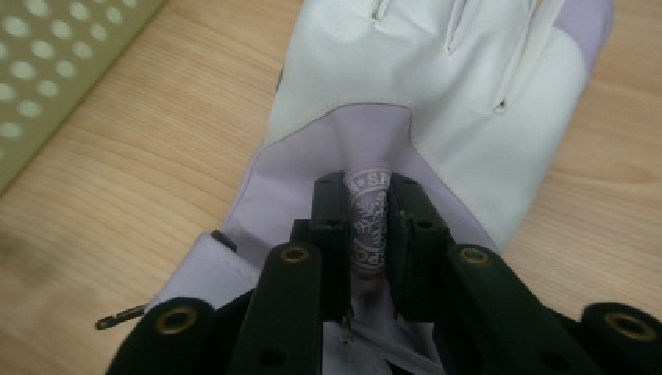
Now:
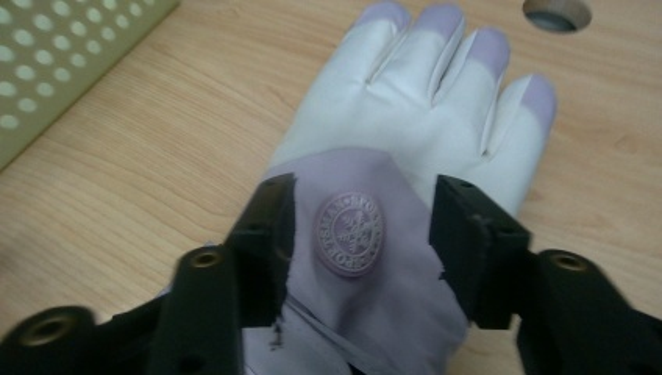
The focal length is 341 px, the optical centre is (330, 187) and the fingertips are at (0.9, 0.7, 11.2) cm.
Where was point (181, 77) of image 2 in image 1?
[217, 48]
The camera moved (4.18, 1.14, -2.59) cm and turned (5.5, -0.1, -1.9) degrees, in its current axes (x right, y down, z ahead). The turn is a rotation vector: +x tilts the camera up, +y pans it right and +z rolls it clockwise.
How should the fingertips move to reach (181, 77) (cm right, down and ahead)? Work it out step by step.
In image 1: (217, 48)
Lens distortion: small
Corrected for the turn = (217, 48) rotated by (-5.5, 0.1, 1.9) degrees = (225, 81)
Shift in x = 225 - 181 = 44 px
Pixels from centre = 225 - 330 = -105 px
Depth = (focal length * move right - pixels from centre * move ahead) / shift = (341 * 4.18 - (-105) * (-2.59)) / 44 = (1425.38 - 271.95) / 44 = 1153.43 / 44 = 26.2 cm
Right of the camera = (x - centre x) * depth / focal length = (181 - 330) * 26.2 / 341 = -11.4 cm
Down from the camera = (y - centre y) * depth / focal length = (77 - 187) * 26.2 / 341 = -8.5 cm
Offset = (right, down, depth) - fingertips = (-11.4, -8.5, 26.2) - (0.9, 0.7, 11.2) = (-12.3, -9.2, 15.0) cm
If I closed now, would that point be between the fingertips? no
